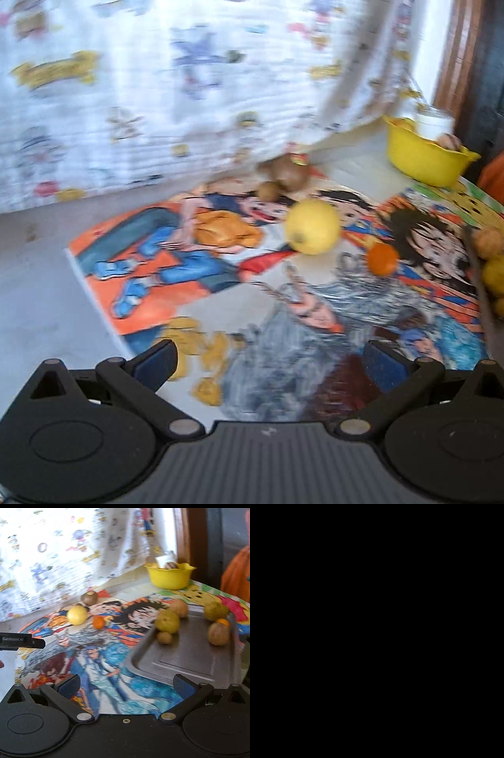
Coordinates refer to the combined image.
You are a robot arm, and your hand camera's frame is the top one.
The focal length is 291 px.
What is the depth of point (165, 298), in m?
0.215
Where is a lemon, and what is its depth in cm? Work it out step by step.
Location: (312, 226)
Opposite edges: (282, 226), (341, 226)
Apparent size = 341 - 282 = 59 px
Actual size ~ 5.7 cm
Distance = focal length * actual size / apparent size = 291 * 5.7 / 59 = 28.1 cm
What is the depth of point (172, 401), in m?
0.147
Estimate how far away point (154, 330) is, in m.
0.194
